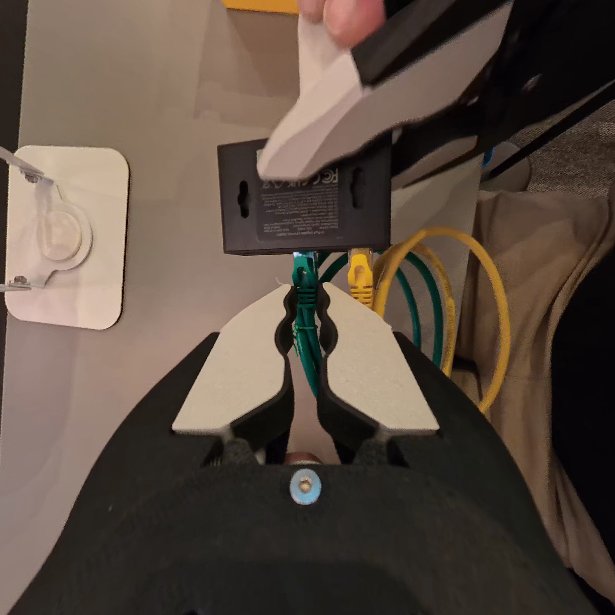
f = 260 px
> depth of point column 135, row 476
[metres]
0.054 m.
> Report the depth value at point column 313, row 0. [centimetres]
8.6 cm.
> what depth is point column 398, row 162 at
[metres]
0.129 m.
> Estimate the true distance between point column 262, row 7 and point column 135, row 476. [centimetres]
44.1 cm.
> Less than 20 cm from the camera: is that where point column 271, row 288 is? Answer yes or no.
No.
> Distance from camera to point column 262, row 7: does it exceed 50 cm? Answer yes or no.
No.
